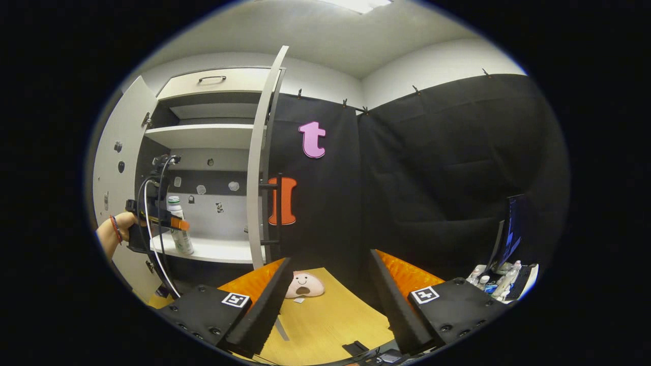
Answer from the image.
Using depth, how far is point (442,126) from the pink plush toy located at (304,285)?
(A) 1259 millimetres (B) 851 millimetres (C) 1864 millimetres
(A) 1259 millimetres
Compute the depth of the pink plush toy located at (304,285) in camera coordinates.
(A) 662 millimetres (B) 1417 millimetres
(A) 662 millimetres
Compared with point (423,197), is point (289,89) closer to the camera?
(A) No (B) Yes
(A) No
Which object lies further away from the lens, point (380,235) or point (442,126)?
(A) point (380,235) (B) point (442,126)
(A) point (380,235)
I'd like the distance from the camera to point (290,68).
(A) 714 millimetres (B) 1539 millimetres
(B) 1539 millimetres
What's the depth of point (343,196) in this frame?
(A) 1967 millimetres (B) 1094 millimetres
(B) 1094 millimetres
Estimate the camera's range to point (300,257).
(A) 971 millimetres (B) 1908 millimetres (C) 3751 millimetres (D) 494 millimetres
(A) 971 millimetres
